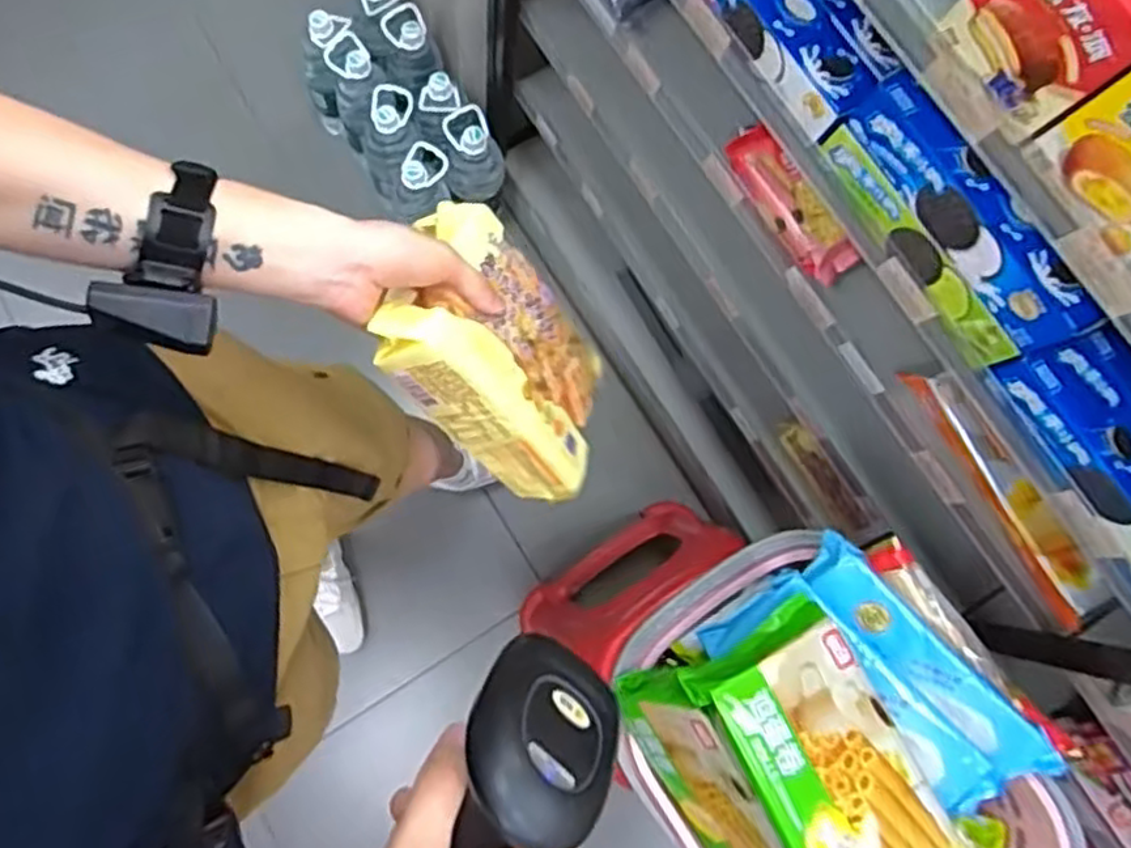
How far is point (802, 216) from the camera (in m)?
0.773
